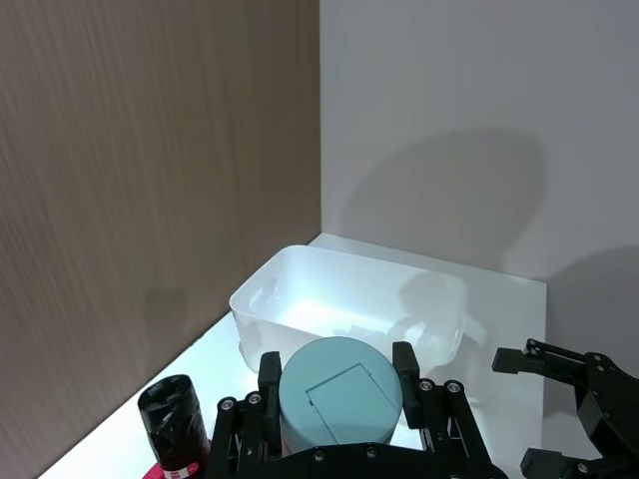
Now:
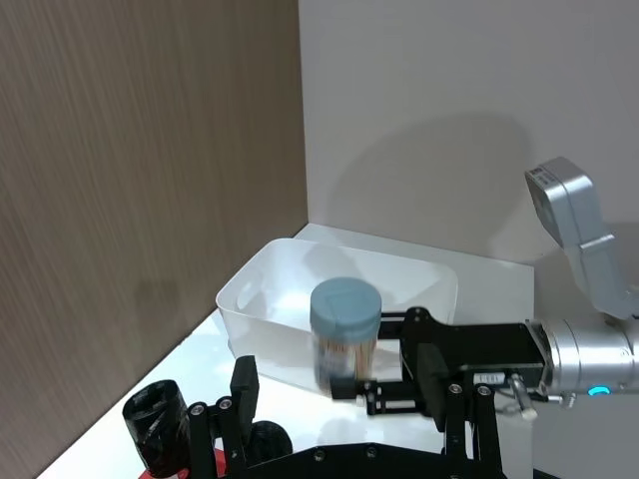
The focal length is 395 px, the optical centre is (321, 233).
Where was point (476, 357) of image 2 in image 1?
moved
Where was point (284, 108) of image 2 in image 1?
[302, 119]
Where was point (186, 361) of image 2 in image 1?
[198, 361]
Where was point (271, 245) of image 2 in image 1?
[284, 252]
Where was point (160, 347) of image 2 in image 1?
[173, 347]
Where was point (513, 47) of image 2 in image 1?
[529, 65]
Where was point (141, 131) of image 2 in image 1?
[165, 136]
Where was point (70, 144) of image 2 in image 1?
[99, 147]
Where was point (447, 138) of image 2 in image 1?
[462, 152]
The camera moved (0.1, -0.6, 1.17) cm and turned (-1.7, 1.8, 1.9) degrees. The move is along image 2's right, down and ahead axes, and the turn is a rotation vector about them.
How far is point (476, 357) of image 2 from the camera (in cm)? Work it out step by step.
Match in image 1: it moved, so can't triangulate
Depth ≈ 28.1 cm
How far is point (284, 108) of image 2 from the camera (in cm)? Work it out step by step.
Match in image 1: (302, 119)
Lens distortion: small
Without the rotation = (302, 119) rotated by (1.7, -1.8, -1.9) degrees = (285, 107)
Shift in x = 285 - 284 = 1 px, too small to triangulate
Depth ≈ 76.5 cm
